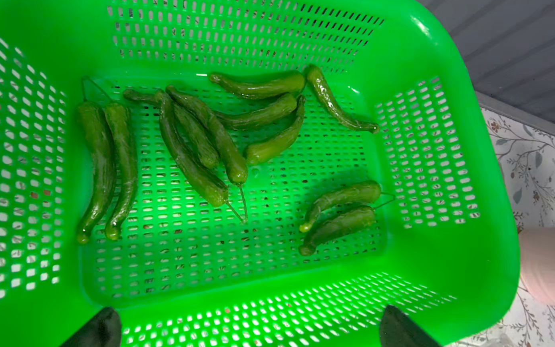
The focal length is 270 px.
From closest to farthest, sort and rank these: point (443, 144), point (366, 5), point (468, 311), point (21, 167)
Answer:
point (21, 167), point (468, 311), point (366, 5), point (443, 144)

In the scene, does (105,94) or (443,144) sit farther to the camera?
(443,144)

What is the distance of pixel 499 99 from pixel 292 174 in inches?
17.38

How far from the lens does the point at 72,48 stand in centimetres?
18.8

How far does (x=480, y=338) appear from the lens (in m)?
0.337

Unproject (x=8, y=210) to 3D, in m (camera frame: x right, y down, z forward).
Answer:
(-0.142, 0.018, 0.127)

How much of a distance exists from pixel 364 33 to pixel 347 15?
0.033 m

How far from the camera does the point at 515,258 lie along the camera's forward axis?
23.9cm

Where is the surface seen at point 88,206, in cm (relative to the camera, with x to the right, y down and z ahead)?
(-14.0, 2.3, 18.4)

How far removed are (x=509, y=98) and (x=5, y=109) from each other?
0.661 meters

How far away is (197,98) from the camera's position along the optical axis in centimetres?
23.8

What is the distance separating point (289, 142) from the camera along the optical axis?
0.866 feet

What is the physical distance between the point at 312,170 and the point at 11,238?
244mm

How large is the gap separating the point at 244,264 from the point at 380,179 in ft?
0.597

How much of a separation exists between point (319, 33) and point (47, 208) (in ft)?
0.859

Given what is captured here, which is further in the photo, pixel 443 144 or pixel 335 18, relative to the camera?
pixel 443 144

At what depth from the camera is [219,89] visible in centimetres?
26.8

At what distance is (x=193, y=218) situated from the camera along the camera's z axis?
0.749 ft

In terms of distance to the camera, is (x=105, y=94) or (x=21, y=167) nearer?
(x=21, y=167)

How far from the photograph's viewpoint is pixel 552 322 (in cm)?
39.3

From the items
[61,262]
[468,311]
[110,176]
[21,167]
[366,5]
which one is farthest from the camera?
[366,5]

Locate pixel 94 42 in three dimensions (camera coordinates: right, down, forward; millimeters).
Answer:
(-148, -99, 198)

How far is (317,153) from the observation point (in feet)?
0.982
